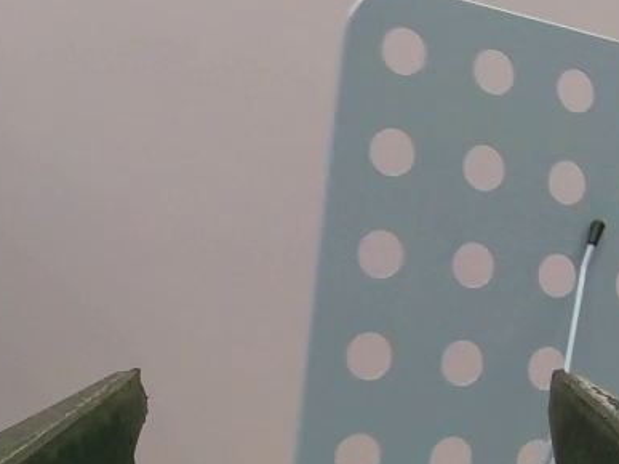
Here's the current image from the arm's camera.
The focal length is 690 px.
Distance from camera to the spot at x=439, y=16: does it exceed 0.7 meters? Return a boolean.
False
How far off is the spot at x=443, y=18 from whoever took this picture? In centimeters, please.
~29.5 centimeters
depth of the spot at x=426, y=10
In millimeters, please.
~292 millimeters
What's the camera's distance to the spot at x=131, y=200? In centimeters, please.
~75.5 centimeters
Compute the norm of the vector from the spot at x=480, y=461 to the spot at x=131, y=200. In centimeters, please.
~55.1 centimeters
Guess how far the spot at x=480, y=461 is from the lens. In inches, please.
~11.4 inches
